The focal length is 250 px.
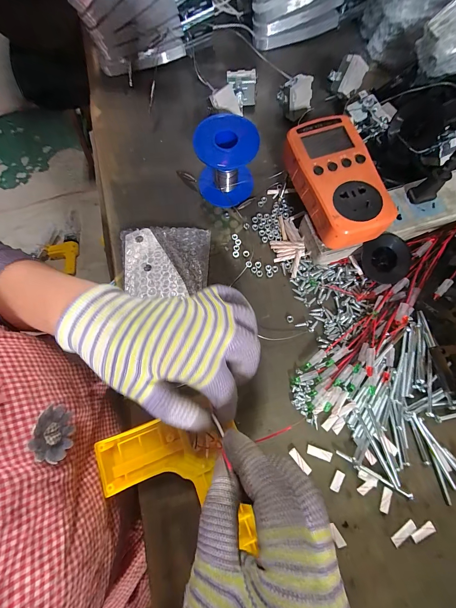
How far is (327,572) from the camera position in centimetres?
12.0

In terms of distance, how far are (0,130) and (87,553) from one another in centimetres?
180.3

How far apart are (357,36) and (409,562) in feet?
2.08

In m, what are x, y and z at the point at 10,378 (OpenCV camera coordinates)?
(-0.147, 0.050, 0.172)

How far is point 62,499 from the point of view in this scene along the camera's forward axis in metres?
0.17

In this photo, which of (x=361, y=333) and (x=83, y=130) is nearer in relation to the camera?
(x=361, y=333)

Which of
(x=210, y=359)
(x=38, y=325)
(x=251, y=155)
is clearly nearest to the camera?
(x=210, y=359)

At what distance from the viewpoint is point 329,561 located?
125 millimetres

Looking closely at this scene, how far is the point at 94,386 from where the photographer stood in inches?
9.43

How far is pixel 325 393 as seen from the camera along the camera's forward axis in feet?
0.80

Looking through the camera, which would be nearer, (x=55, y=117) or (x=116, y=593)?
(x=116, y=593)

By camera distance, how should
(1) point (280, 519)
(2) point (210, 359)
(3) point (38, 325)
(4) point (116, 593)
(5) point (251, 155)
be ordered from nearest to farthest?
1. (1) point (280, 519)
2. (2) point (210, 359)
3. (3) point (38, 325)
4. (5) point (251, 155)
5. (4) point (116, 593)

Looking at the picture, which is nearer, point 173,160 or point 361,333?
point 361,333

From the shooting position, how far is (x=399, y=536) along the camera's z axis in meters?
0.22

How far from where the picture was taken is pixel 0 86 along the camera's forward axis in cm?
117.3

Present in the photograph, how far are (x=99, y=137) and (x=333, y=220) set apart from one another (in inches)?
12.79

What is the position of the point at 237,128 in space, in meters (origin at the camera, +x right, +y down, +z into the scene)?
(0.010, -0.174, 0.253)

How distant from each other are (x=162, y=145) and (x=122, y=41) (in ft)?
0.48

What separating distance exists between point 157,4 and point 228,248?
0.30 metres

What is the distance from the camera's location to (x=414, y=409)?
0.24 meters

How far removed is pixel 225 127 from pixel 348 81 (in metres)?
0.19

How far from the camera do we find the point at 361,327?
0.26 meters

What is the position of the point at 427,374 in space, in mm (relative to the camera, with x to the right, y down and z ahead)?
(195, 69, 249)
